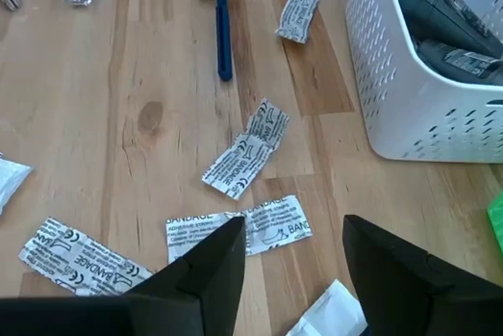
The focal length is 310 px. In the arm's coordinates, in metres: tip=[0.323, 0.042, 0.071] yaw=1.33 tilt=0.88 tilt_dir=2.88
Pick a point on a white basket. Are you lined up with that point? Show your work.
White basket: pixel (433, 121)
Where the gripper would land, going straight down: (284, 275)
Error right in the picture: about 0.080 m
Error up in the picture: about 0.071 m
Picture right, in the arm's axes = (cos(yaw), sin(yaw)) = (cos(1.33), sin(1.33)) = (0.238, 0.971)
Picture up, in the arm's axes = (-sin(yaw), cos(yaw)) = (-0.971, 0.238)
Move = error right * picture right + error up * picture up = 0.080 * (0.238, 0.971) + 0.071 * (-0.971, 0.238) = (-0.050, 0.095) m
Target = tip + move = (0.323, 0.042) + (-0.050, 0.095) = (0.273, 0.137) m
Distance to move = sqrt((-0.050)^2 + 0.095^2) = 0.107 m
Lined up (within 0.02 m)? 0.107 >= 0.02, so no
